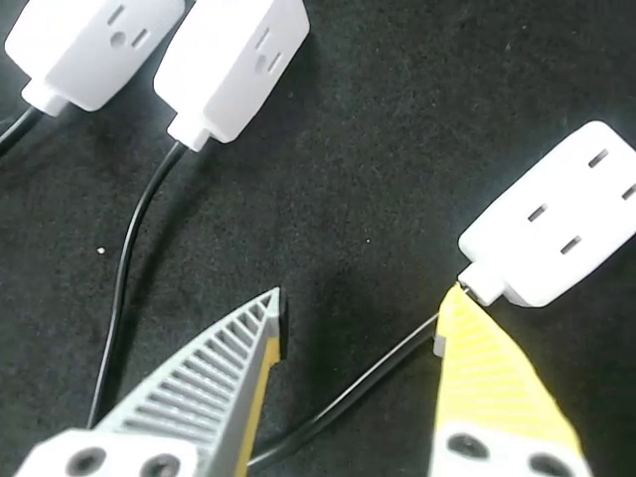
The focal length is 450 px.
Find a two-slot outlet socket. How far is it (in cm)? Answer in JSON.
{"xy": [552, 234], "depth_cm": 12.3}
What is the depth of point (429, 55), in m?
0.15
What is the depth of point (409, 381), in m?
0.14
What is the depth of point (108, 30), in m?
0.14
